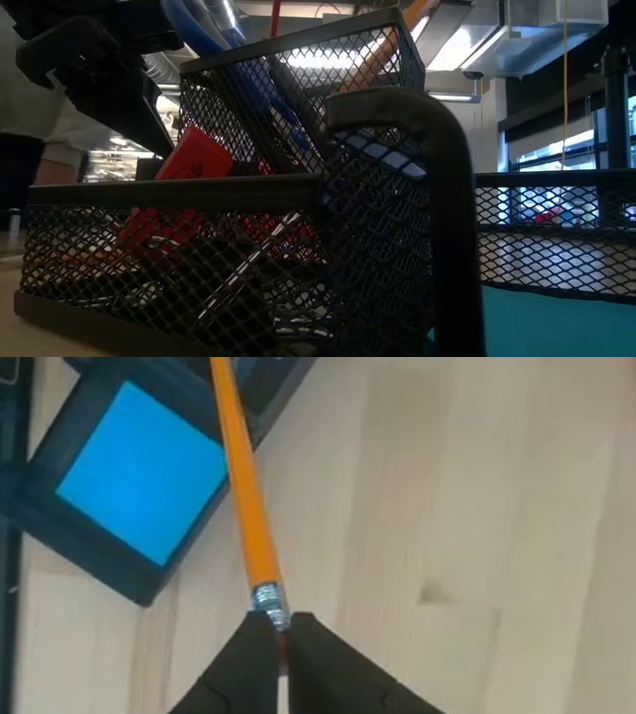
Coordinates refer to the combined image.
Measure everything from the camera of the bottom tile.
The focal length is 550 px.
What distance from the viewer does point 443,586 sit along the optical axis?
329 millimetres

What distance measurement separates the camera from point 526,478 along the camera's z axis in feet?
1.084

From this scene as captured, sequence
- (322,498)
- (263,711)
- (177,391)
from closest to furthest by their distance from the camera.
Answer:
(263,711)
(177,391)
(322,498)

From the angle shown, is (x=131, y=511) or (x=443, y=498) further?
(x=443, y=498)

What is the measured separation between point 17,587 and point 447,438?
26.3cm

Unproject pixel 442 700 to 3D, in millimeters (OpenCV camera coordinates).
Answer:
(72, 97, 334)

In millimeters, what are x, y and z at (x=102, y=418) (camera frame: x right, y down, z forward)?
(-119, -66, 295)

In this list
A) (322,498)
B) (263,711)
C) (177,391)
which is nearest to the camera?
(263,711)

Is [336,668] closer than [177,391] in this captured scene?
Yes

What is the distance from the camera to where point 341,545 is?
1.054 ft

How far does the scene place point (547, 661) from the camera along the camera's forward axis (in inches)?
13.35

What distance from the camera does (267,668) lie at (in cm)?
8.0

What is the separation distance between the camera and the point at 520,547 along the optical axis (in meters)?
0.333

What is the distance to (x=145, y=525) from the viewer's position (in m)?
0.300

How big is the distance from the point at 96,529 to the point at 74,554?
1.9 centimetres

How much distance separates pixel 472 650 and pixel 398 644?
0.043 metres

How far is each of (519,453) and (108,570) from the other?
0.786ft

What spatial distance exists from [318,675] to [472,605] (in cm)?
26.9

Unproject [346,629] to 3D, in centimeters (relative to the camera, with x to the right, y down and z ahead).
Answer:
(1.6, 5.5, 32.5)

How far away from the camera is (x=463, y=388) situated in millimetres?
323

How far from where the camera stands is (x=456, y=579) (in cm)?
33.0

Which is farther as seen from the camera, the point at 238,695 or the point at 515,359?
the point at 515,359

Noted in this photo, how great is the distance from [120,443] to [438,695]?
0.234 meters
